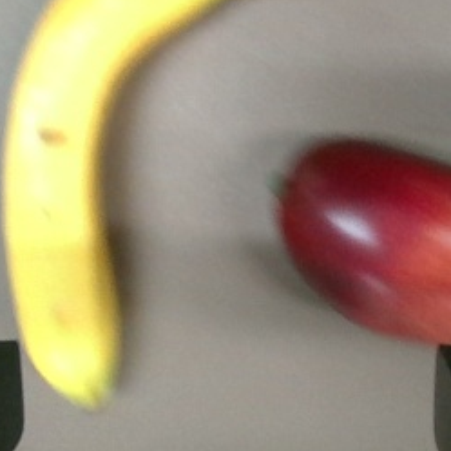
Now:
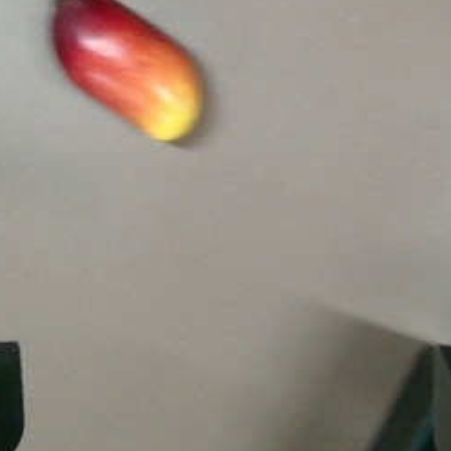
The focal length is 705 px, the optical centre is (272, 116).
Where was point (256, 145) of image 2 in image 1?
out of view
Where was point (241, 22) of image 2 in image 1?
out of view
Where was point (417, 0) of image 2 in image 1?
out of view
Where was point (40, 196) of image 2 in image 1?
out of view
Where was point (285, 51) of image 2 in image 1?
out of view
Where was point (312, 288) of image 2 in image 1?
out of view
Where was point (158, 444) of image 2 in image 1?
out of view
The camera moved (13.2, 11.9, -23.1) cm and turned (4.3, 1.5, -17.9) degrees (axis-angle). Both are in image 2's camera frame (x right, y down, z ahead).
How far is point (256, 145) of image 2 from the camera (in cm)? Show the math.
In image 1: out of view, so can't triangulate
Depth by eye ≈ 50.2 cm
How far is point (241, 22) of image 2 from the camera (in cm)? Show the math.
In image 1: out of view, so can't triangulate
Depth by eye ≈ 50.7 cm
